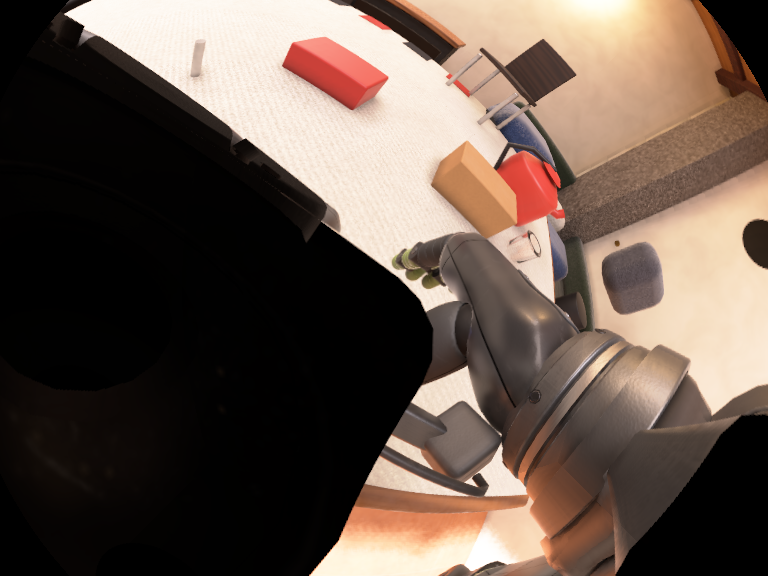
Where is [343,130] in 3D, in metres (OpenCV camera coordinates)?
(-0.089, -0.345, 0.486)

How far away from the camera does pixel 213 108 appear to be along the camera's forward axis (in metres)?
0.32

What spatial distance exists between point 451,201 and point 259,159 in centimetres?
64.8

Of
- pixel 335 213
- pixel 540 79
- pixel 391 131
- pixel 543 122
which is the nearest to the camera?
pixel 335 213

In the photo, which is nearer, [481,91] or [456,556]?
[456,556]

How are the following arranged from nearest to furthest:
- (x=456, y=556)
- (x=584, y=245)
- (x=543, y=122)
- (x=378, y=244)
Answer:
(x=378, y=244), (x=456, y=556), (x=584, y=245), (x=543, y=122)

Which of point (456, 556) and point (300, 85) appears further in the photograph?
point (456, 556)

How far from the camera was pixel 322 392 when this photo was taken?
0.104ft

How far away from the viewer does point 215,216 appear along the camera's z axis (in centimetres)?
4.4

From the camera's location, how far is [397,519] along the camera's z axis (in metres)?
1.03

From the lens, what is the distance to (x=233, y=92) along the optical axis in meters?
0.35

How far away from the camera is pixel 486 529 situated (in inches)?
49.90

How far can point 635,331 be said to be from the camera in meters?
1.27

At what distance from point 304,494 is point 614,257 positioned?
65.52 inches

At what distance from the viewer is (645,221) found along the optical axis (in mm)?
1493

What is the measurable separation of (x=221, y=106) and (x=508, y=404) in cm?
58.2

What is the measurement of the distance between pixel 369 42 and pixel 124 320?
128.3cm

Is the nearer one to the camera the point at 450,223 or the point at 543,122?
the point at 450,223

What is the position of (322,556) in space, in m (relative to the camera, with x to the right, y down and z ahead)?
(-0.004, 0.018, 0.010)

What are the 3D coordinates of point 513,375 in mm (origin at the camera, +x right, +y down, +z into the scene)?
(38, 26, 66)

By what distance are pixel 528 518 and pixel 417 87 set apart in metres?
2.64

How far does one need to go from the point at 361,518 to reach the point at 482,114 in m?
2.27

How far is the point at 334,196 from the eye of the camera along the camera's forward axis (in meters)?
0.42
